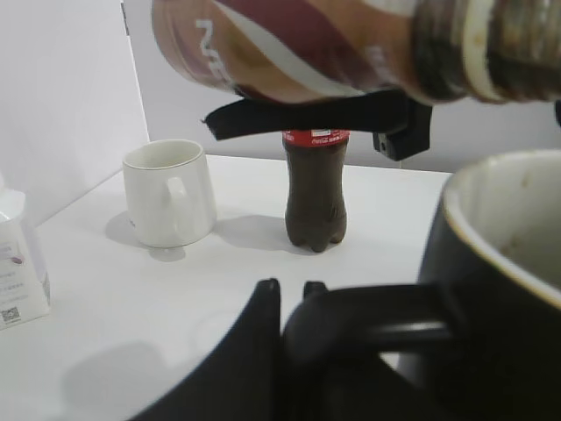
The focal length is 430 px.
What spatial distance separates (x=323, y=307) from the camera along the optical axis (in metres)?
0.075

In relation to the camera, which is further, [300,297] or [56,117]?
[56,117]

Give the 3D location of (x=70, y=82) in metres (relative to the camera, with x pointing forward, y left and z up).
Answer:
(0.537, 0.259, 0.140)

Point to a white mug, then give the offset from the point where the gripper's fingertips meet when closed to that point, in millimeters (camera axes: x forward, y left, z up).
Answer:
[168,194], offset (299, 111, 33)

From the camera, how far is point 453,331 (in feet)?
0.228

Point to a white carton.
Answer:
(17,273)

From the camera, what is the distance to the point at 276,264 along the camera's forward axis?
1.362ft

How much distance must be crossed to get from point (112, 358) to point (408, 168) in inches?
18.30

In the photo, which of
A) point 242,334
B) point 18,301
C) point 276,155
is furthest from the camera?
point 276,155

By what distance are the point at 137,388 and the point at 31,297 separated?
0.417 ft

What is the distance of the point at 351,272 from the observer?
40.0cm

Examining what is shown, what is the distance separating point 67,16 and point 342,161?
384mm

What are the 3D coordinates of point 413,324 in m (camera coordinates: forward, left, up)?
(0.070, -0.021, -0.021)

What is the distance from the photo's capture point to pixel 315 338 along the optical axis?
0.072 meters

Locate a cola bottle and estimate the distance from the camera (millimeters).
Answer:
[315,188], 405 millimeters

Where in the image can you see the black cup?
(500, 290)

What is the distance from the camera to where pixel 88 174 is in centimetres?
58.0

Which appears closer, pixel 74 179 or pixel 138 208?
pixel 138 208

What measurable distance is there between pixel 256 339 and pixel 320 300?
1.7 cm

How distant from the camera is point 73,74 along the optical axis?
21.29 inches

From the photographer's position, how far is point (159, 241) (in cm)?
44.3
